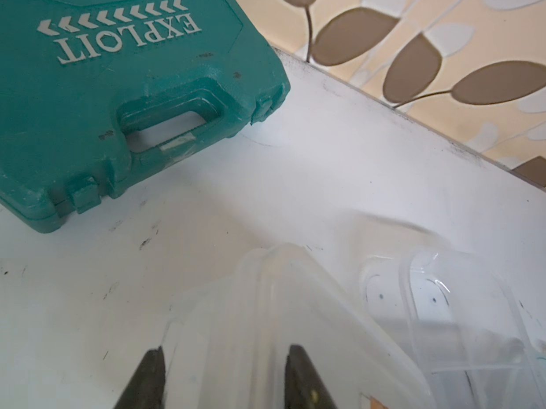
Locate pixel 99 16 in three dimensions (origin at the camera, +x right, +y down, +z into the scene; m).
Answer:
(-0.125, -0.127, 0.192)

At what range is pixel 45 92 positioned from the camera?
0.508 ft

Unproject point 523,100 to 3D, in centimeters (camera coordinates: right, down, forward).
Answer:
(34.4, -13.8, 47.5)

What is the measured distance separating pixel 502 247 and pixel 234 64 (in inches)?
16.90

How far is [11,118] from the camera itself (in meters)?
0.141

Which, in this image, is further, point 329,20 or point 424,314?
point 329,20

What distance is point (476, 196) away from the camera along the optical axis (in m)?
0.471

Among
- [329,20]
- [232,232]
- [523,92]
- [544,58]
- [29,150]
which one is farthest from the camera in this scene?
[523,92]

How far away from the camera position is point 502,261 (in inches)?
17.31

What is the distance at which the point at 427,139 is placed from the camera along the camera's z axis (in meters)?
0.465

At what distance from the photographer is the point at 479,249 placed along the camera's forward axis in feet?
1.392

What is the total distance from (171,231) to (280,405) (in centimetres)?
16.0

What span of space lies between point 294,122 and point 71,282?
261 mm

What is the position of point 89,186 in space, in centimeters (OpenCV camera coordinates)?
(-10.9, -1.0, 15.9)

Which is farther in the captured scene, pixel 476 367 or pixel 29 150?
pixel 476 367

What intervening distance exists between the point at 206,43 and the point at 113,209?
147 millimetres

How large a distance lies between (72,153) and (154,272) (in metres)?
0.094

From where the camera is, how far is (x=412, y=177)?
41.1cm

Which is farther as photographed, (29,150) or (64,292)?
(64,292)

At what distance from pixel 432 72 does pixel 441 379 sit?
0.351 meters

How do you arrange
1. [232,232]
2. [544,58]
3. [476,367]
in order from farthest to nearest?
[544,58], [476,367], [232,232]

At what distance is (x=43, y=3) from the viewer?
0.173 meters

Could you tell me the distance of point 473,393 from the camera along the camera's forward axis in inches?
12.65
